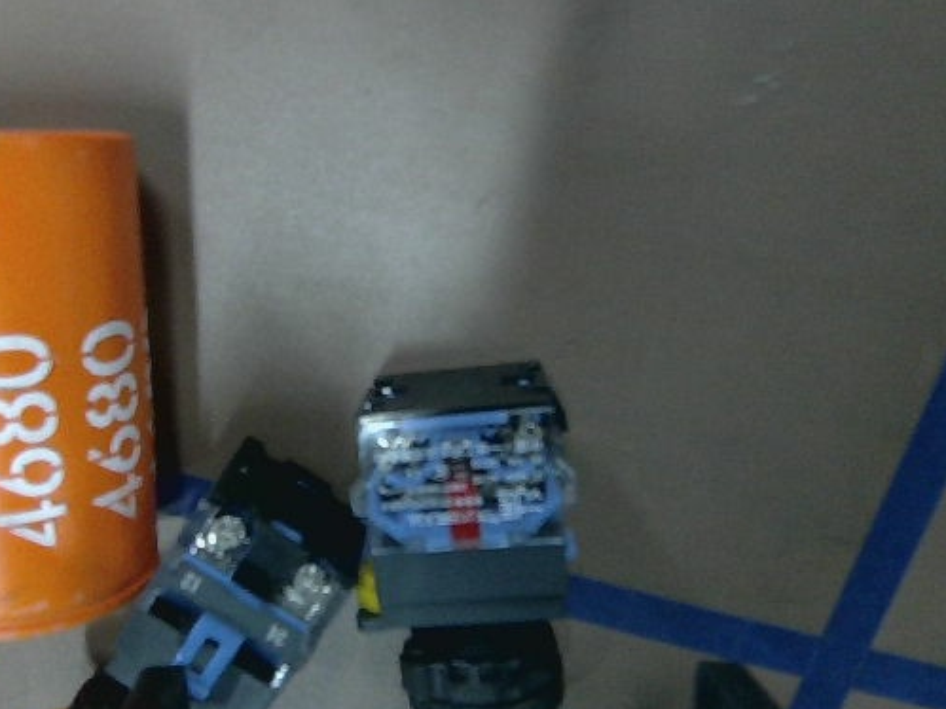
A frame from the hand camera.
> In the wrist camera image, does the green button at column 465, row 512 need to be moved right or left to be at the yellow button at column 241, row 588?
left
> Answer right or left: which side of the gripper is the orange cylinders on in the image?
left
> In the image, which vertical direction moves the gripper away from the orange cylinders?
down
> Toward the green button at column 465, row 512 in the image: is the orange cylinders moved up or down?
down
